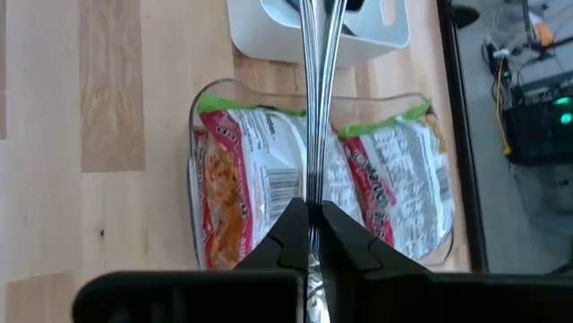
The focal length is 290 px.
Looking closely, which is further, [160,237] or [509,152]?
[509,152]

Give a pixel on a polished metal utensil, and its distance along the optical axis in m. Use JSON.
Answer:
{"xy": [315, 117], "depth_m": 0.094}

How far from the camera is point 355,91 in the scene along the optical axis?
0.396 meters

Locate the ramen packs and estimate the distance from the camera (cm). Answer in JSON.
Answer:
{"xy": [260, 170], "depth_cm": 16.6}

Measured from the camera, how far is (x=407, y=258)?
0.064 meters

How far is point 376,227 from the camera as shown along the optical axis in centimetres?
22.6

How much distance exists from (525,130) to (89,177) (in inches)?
127.50

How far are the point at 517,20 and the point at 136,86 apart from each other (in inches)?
158.10

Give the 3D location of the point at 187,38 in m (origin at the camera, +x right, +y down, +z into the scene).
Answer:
(-0.098, -0.123, 0.285)

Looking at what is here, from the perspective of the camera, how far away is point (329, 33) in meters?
0.093

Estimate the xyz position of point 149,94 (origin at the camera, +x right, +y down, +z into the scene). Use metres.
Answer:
(-0.124, -0.062, 0.260)

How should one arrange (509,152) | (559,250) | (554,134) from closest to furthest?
(554,134)
(509,152)
(559,250)

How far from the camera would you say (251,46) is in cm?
29.5

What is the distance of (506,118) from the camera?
8.771ft

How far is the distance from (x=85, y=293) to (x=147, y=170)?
0.784 ft

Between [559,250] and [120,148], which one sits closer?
[120,148]

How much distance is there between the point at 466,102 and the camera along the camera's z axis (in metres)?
0.506

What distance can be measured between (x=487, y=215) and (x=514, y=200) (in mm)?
475

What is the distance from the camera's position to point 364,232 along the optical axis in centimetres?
7.6
